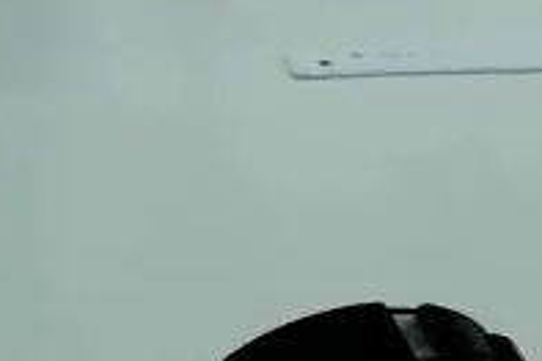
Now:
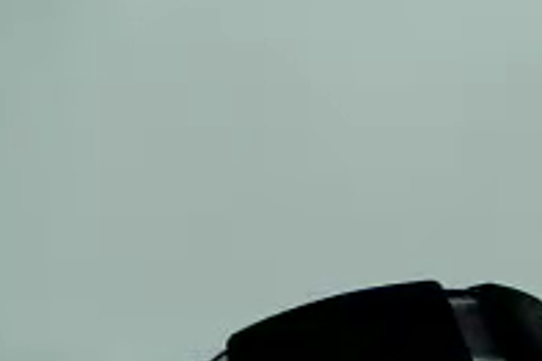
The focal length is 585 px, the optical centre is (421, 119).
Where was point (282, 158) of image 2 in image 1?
[259, 258]
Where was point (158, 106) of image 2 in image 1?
[140, 215]
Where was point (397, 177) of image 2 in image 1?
[368, 269]
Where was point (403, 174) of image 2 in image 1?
[373, 266]
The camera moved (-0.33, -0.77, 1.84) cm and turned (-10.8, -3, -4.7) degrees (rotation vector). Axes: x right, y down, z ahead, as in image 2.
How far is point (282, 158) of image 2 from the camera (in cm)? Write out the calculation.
Same point in image 1: (259, 258)
Lens distortion: too large to triangulate
Depth by eye ~ 22.6 cm
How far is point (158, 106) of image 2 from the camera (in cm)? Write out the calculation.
Same point in image 1: (140, 215)
Lens distortion: too large to triangulate
Depth by eye ~ 23.8 cm
